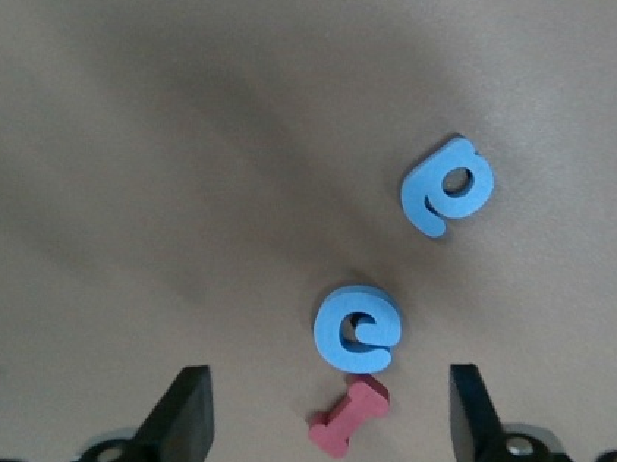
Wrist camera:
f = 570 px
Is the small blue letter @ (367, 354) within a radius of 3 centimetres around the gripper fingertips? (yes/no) no
